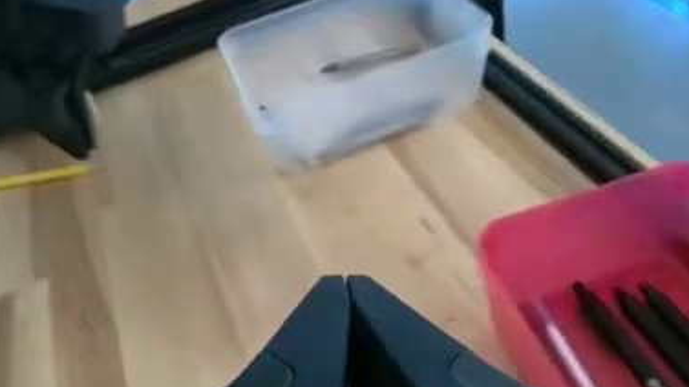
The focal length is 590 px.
Can you tell me whether the point at x=340, y=10 or the point at x=443, y=61 is closer to the camera?
A: the point at x=340, y=10
B: the point at x=443, y=61
B
Quick one: depth of the point at x=609, y=282?
A: 13 inches
B: 26 inches
A
Can you tell me whether the point at x=646, y=251 or the point at x=463, y=101 is closer to the camera?
A: the point at x=463, y=101
B: the point at x=646, y=251
B
Verify: the point at x=585, y=52 has smaller depth from the camera than the point at x=662, y=360.
A: Yes
B: No
B
How far is the point at x=662, y=360 to the point at x=463, y=101?
A: 9 inches
B: 6 inches
A
